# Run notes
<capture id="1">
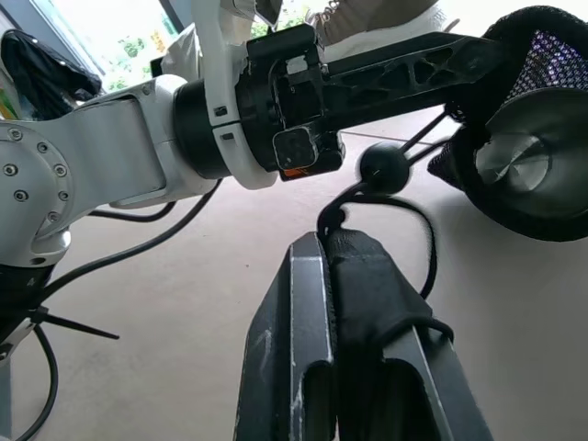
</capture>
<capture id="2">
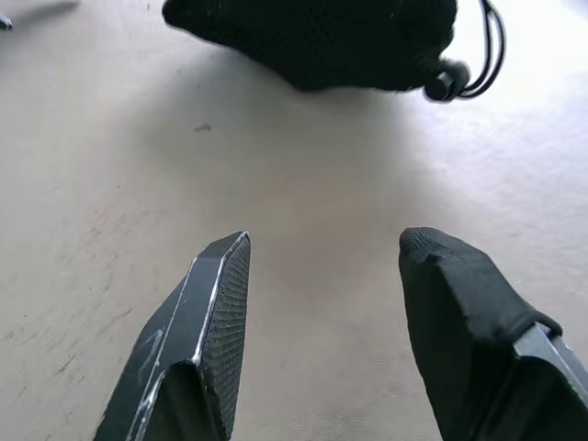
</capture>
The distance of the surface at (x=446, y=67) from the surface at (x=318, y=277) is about 12 cm.
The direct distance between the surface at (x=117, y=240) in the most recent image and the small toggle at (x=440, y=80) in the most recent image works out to 16 cm.
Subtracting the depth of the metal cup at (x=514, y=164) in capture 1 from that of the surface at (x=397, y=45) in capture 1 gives -6 cm.
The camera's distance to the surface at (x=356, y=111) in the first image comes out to 14 cm.
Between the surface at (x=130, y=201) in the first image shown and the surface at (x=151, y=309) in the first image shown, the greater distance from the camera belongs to the surface at (x=151, y=309) in the first image shown.
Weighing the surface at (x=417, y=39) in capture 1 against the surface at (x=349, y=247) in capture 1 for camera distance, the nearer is the surface at (x=349, y=247) in capture 1.
